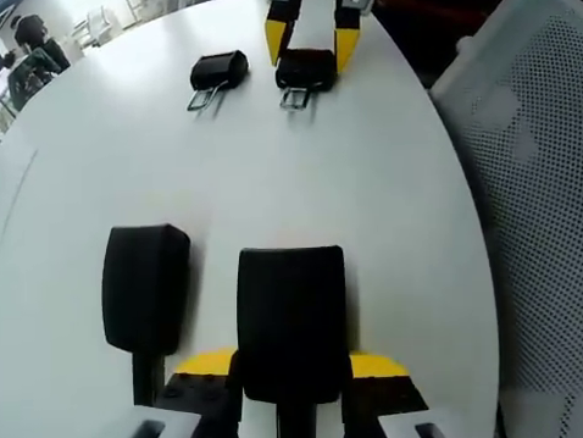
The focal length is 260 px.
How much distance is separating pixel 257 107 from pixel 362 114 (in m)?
0.085

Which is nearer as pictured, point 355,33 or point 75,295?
point 75,295

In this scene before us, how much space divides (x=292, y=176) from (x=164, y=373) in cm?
14.9

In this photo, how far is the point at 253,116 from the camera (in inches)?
7.70

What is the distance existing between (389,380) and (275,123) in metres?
0.180

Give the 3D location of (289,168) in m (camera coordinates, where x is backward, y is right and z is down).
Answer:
(-0.170, -0.001, -0.033)

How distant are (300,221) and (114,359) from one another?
15.6cm

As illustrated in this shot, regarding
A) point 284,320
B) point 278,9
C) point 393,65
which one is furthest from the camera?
point 393,65

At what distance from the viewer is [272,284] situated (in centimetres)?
10.8

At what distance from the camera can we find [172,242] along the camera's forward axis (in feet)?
0.433

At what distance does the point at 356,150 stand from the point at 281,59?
0.393ft

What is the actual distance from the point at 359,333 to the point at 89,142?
0.316m

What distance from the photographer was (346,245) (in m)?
0.144

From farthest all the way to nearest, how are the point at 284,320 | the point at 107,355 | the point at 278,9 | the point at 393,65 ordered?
the point at 393,65
the point at 278,9
the point at 107,355
the point at 284,320

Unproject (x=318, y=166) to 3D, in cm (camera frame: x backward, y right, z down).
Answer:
(-16.8, 1.8, -3.5)

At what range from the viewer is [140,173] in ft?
0.602

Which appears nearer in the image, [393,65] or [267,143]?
[267,143]

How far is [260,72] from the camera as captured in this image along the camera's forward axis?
0.734ft

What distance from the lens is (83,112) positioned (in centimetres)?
25.3

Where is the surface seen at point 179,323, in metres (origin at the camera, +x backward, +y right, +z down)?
(-0.131, -0.064, 0.060)

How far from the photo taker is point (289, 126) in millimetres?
187

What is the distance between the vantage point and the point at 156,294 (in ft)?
0.385

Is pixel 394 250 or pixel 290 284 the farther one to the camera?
pixel 394 250
